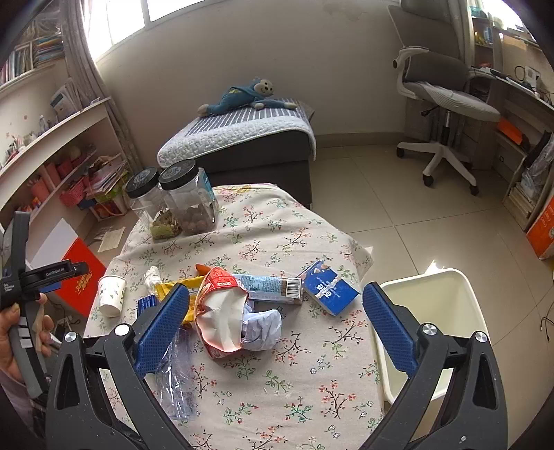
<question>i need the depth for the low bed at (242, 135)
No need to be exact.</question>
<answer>0.63 m, roughly.</answer>
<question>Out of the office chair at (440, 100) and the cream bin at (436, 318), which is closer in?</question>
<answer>Should be the cream bin.</answer>
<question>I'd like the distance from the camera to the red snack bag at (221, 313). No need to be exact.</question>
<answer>0.24 m, roughly.</answer>
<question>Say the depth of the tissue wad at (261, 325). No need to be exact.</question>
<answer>Somewhere near 0.24 m.</answer>
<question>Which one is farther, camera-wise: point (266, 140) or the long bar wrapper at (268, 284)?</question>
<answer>Point (266, 140) lies farther out.</answer>
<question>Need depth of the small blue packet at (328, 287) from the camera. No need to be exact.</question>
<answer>0.32 m from the camera.</answer>
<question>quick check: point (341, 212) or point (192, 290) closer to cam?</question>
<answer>point (192, 290)</answer>
